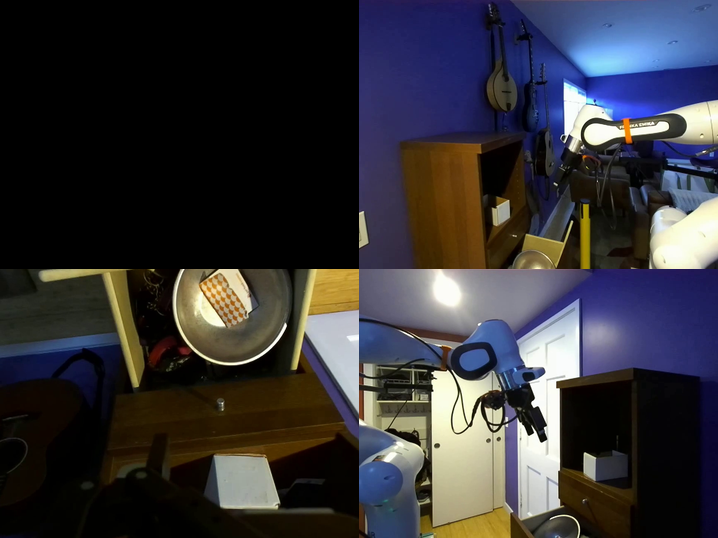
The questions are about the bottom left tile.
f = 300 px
Given the orange-and-white scallop-patterned card at (223,302) and the white cardboard box at (246,482), return the one closer to the camera.
Answer: the white cardboard box
I want to know how far the white cardboard box at (246,482) is from the small rectangular white paper at (240,283).
Answer: 33.6 cm
Who's farther from the camera here, the round grey metal bowl at (266,319) or point (327,443)?
Answer: the round grey metal bowl at (266,319)
Can you see whether point (262,458) or the small rectangular white paper at (240,283) is farther from the camera?
Answer: the small rectangular white paper at (240,283)
